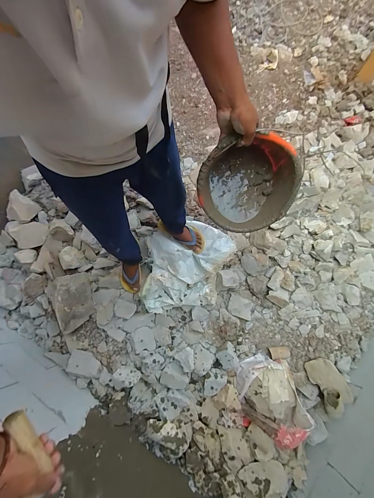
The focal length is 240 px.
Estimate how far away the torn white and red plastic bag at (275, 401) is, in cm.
108.6
